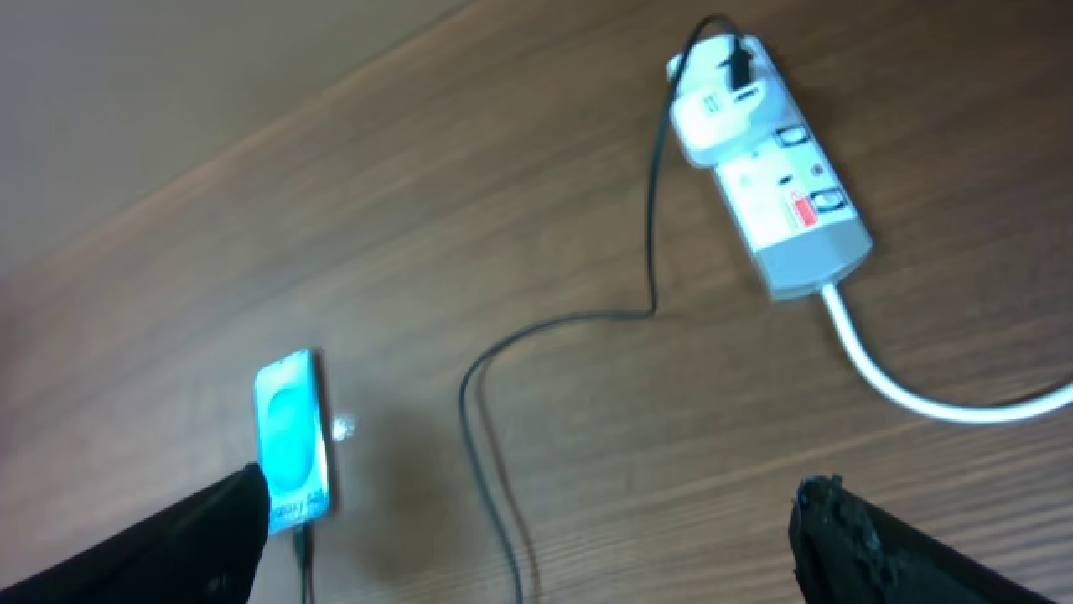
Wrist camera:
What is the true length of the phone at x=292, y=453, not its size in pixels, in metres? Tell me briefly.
Taking its longest dimension, the phone at x=292, y=453 measures about 0.144 m.
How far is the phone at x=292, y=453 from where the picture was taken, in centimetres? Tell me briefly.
The phone at x=292, y=453 sits 46.1 cm from the camera.
